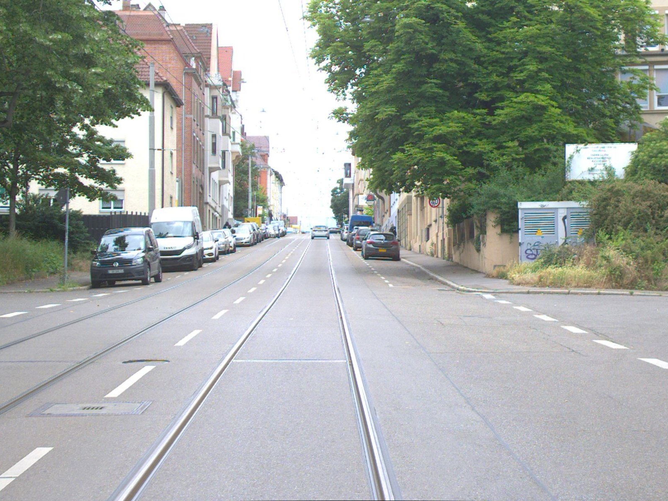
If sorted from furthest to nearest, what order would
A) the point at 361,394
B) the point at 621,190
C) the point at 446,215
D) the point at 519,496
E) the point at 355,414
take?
the point at 446,215 > the point at 621,190 > the point at 361,394 > the point at 355,414 > the point at 519,496

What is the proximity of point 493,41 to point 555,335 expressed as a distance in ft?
105

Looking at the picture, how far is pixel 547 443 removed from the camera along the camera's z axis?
1075cm

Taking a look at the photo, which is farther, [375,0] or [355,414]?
[375,0]

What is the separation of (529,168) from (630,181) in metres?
5.75

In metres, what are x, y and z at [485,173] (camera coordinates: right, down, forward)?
(5.50, -2.78, 51.80)

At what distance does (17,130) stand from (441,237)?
2988 cm

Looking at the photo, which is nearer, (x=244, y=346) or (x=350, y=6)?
(x=244, y=346)

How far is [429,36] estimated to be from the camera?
50.8 metres

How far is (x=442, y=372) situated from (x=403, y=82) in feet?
119

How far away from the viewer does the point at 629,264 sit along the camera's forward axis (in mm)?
40166

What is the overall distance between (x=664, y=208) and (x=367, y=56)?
15.8 metres

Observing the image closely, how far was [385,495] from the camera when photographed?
27.6ft

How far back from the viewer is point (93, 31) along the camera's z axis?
37.5 metres

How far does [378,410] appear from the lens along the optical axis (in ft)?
39.9

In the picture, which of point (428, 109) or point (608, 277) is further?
point (428, 109)

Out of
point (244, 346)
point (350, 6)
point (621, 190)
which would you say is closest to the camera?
point (244, 346)

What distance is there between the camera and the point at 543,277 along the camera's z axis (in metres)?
41.9

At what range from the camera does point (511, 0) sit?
2079 inches

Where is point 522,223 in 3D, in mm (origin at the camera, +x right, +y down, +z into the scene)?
(6429, -922, 48645)

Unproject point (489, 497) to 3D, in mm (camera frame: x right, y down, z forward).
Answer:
(898, 1422, 8272)

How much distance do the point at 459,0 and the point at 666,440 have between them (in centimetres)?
4181

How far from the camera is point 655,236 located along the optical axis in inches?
1672
